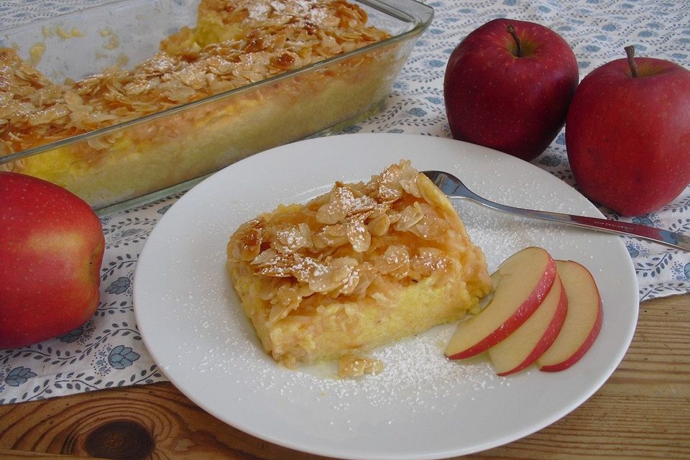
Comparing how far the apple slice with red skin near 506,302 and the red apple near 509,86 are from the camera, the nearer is the apple slice with red skin.
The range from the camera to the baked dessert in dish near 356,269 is sixteen inches.
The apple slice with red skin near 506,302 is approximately one inch in width.
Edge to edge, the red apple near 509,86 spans three inches.
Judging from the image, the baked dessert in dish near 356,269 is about four inches long.
